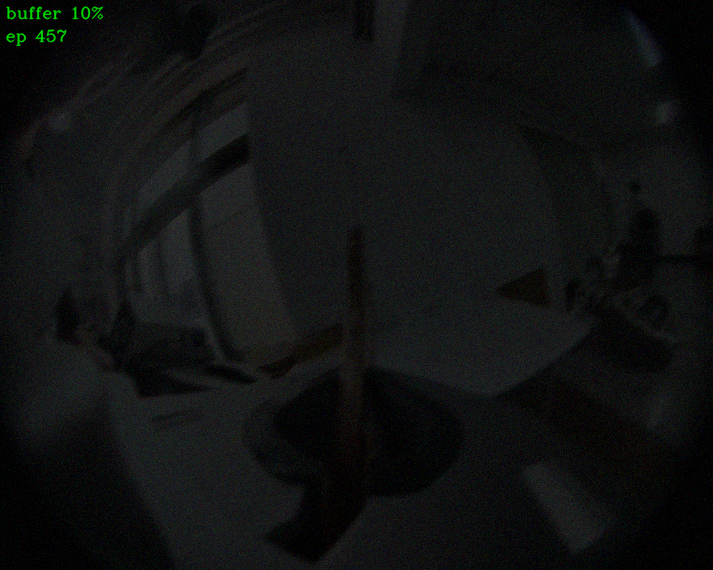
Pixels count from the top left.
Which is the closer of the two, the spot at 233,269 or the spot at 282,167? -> I'd say the spot at 282,167.
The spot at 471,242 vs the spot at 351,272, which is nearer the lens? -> The nearer one is the spot at 351,272.
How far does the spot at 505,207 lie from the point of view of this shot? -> It's roughly 38.7 inches from the lens.
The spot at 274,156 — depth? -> Close to 38.1 inches.
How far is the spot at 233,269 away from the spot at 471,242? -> Estimated: 79.5 inches.
